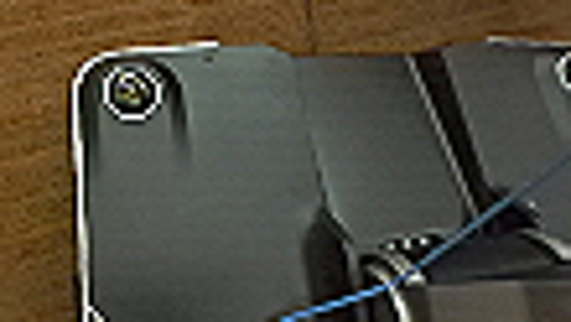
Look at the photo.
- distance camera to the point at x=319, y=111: 53.6 centimeters
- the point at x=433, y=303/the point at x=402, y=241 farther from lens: the point at x=402, y=241
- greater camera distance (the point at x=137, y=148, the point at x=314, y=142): the point at x=314, y=142
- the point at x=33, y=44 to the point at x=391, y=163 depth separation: 9.9 centimeters
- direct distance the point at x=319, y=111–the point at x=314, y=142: 4.2 centimeters
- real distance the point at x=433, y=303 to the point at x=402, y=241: 14.9 centimeters
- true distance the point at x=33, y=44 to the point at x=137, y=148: 32.4 centimeters
